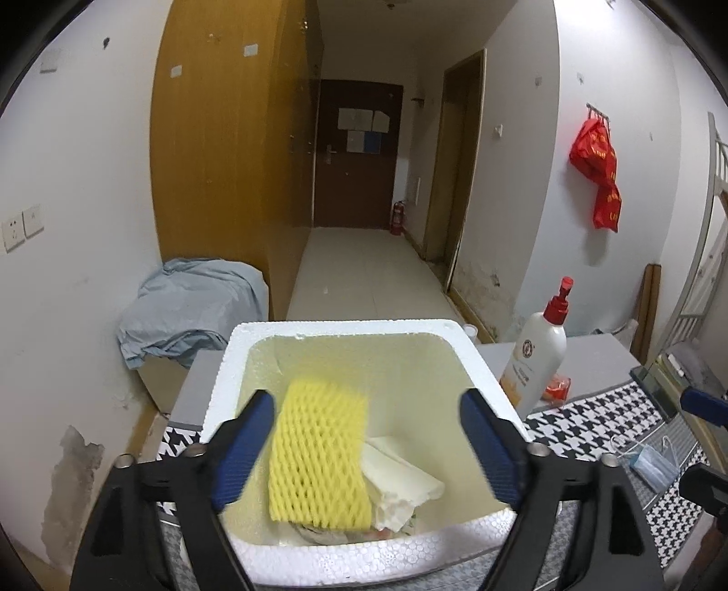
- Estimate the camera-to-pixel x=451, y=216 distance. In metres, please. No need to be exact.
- Approximately 2.5 m.
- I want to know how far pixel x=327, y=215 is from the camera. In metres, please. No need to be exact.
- Approximately 3.6 m.
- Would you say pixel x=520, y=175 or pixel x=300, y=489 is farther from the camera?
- Pixel x=520, y=175.
